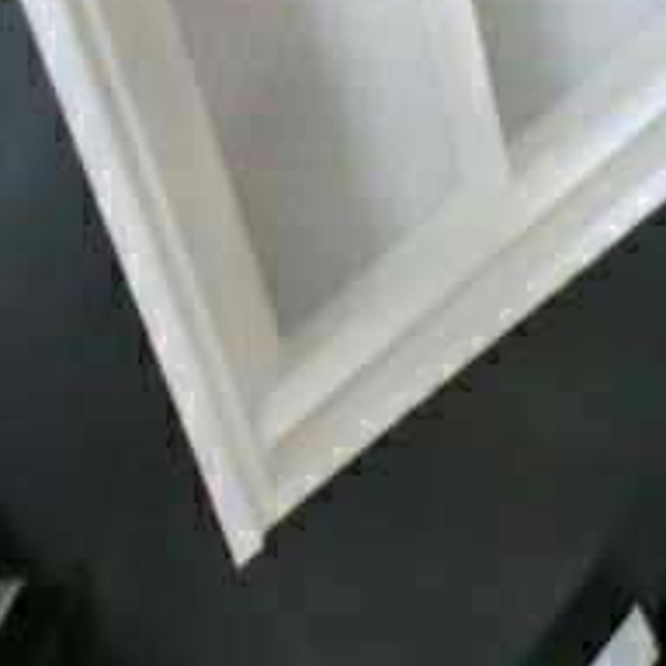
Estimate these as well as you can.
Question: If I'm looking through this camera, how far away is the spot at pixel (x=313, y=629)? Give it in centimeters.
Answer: 19.2 centimeters.

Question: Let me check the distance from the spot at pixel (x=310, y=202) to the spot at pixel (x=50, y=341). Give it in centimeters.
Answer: 8.3 centimeters.

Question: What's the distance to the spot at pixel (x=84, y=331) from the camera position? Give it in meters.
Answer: 0.169 meters.

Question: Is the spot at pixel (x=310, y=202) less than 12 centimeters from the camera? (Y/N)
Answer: N.

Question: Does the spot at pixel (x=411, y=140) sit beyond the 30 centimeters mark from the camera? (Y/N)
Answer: N.

